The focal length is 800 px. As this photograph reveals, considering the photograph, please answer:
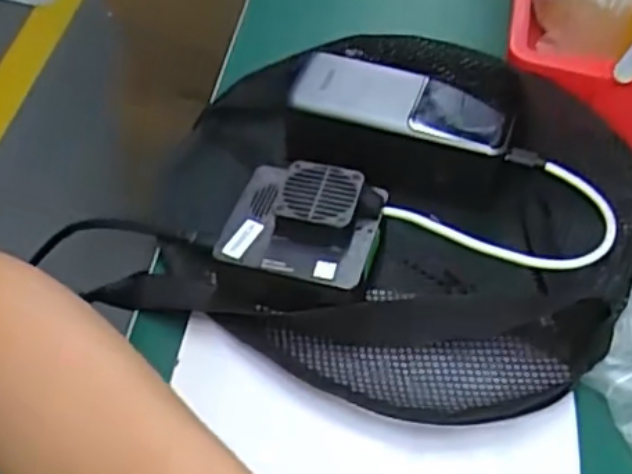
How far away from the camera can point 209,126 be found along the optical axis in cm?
51.6

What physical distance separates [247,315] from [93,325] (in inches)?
3.32

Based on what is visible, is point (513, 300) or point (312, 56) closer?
point (513, 300)

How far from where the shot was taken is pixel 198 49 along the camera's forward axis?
42.42 inches

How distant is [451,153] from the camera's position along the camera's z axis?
44.0 cm

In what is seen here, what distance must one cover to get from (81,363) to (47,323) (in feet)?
0.100

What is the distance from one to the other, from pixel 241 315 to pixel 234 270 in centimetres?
2.3

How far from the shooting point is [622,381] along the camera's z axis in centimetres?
37.6

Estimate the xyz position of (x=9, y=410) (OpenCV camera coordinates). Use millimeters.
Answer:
(-128, 72, 332)

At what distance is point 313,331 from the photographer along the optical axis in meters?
0.407

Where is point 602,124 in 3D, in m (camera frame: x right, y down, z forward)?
(0.161, -0.063, 0.451)

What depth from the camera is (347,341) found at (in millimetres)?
408

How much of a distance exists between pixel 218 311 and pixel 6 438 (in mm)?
122

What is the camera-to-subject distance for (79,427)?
31.4cm

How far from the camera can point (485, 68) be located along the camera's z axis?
463 mm

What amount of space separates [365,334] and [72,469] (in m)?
0.157

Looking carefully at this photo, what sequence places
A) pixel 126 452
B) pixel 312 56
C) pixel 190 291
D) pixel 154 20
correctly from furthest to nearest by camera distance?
pixel 154 20, pixel 312 56, pixel 190 291, pixel 126 452

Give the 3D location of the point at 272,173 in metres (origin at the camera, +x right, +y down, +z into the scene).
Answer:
(-0.024, -0.035, 0.441)

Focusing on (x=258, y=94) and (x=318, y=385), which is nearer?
(x=318, y=385)

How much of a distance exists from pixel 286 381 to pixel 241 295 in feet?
0.163

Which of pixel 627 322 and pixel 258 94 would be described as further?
pixel 258 94

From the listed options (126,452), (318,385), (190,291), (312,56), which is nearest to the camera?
(126,452)

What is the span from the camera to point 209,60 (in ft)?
3.567
